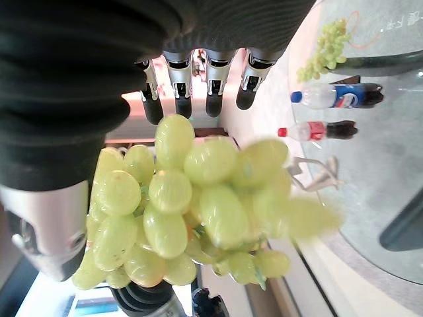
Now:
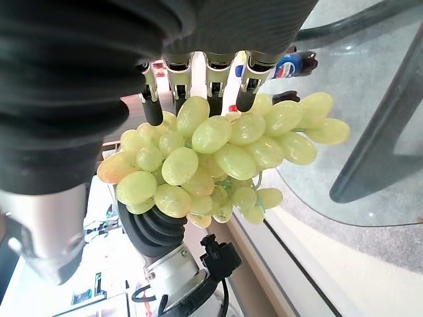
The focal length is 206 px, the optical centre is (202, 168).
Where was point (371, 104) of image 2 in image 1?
out of view
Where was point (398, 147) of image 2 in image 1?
out of view
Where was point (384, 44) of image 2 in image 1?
out of view
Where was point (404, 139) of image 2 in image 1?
out of view
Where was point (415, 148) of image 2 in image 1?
out of view
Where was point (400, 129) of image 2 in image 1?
out of view
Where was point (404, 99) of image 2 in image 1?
out of view
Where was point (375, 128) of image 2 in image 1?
out of view
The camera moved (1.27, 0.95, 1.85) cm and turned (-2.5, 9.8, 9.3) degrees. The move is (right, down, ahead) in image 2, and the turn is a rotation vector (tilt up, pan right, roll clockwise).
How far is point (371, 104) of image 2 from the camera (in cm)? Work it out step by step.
In image 1: out of view, so can't triangulate
Depth by eye ≈ 46.4 cm
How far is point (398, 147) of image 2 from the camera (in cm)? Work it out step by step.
In image 1: out of view, so can't triangulate
Depth by eye ≈ 43.5 cm
